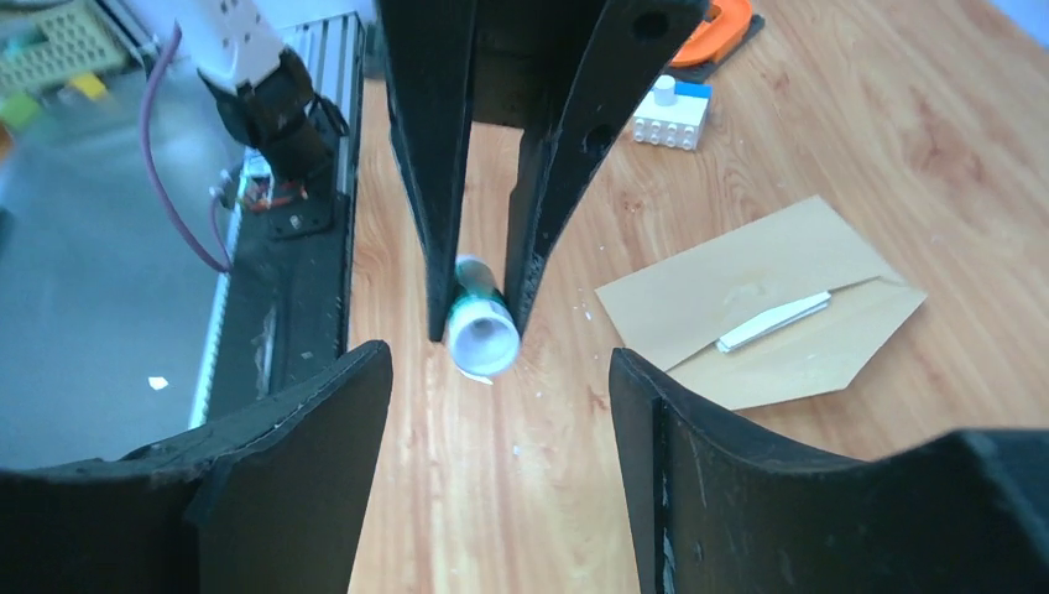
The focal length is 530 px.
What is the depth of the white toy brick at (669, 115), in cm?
53.8
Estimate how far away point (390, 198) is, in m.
0.56
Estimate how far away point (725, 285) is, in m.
0.44
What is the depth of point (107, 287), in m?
0.55
